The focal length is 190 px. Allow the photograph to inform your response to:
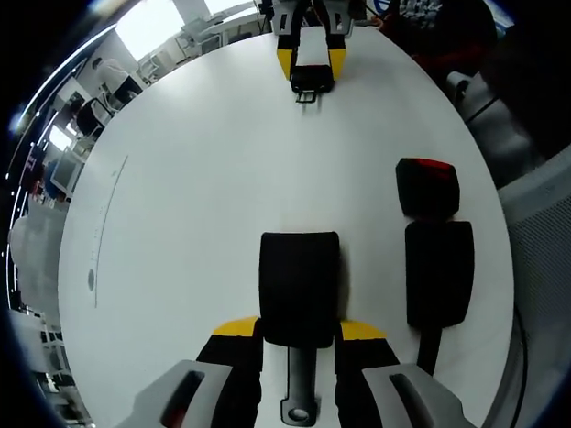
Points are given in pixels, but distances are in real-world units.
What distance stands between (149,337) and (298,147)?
0.271 metres

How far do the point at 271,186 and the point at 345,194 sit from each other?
0.066 m

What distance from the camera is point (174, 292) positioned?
0.161 metres

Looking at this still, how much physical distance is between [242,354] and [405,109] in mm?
273

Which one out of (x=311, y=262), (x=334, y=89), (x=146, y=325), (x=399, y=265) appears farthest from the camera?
(x=334, y=89)

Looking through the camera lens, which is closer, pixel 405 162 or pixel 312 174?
pixel 405 162

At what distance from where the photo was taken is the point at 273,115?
8.38 inches

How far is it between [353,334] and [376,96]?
253 millimetres

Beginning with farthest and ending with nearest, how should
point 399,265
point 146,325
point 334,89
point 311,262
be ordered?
point 334,89 → point 146,325 → point 399,265 → point 311,262

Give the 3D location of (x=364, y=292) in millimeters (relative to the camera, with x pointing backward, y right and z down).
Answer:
(-126, 58, 58)

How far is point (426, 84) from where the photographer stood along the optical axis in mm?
191

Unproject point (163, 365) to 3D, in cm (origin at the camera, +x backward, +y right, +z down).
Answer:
(-13.4, -14.1, 16.5)

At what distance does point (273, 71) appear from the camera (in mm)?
263

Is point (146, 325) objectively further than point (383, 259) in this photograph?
Yes

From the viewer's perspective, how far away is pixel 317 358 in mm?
115

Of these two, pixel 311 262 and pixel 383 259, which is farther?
pixel 383 259

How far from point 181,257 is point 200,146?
0.461ft

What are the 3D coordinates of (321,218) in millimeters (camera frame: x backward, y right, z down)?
(-155, 29, 4)

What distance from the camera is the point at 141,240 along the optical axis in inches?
7.73

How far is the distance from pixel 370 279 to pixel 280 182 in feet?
0.369

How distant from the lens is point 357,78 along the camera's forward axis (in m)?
0.215

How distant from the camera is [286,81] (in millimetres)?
240

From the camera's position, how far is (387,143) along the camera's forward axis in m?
0.166
